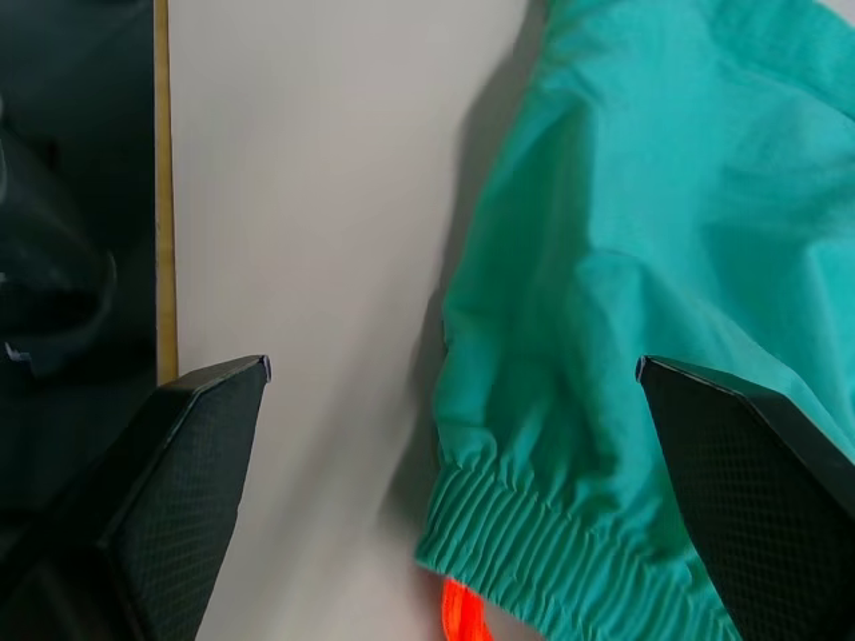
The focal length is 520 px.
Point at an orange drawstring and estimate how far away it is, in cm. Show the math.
Location: (460, 612)
Edge pixels: (441, 610), (484, 610)
Span in the image = 484 - 441 = 43 px
True span ~ 1.0 cm
Depth = focal length * true span / span in the image = 520 * 1.0 / 43 = 12.1 cm
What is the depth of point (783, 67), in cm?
24.7
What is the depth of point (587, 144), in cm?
16.5
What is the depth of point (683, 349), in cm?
13.2
